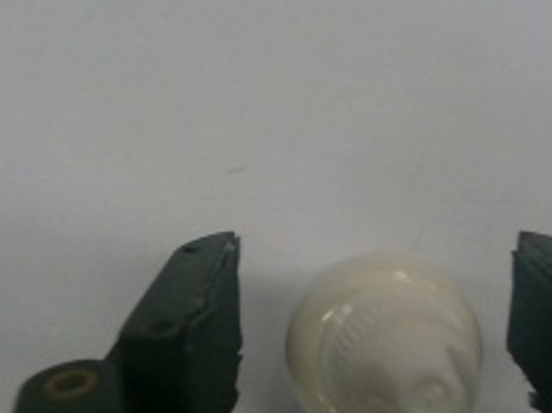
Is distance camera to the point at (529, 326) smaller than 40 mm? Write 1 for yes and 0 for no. 0
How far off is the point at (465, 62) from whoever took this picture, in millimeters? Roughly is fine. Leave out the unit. 142
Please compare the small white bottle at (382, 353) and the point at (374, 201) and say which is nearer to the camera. small white bottle at (382, 353)
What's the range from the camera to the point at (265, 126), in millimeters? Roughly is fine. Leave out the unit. 143
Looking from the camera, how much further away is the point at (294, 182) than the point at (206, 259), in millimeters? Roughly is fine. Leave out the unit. 47
